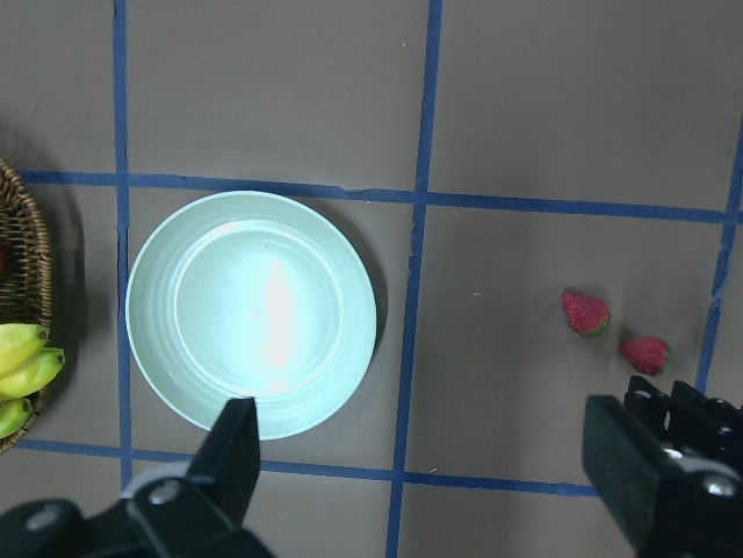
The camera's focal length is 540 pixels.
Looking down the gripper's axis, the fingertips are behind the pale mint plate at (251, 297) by 27.4 cm.
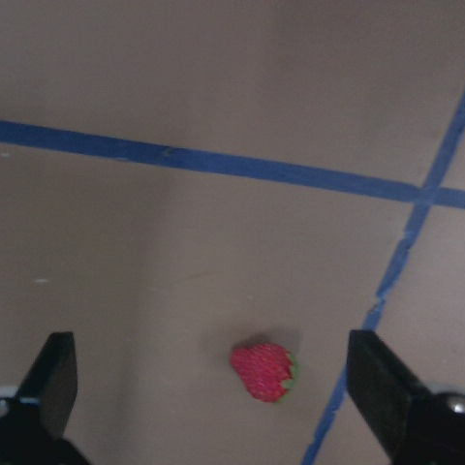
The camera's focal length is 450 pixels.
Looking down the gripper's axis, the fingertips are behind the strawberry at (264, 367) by 9.3 cm.
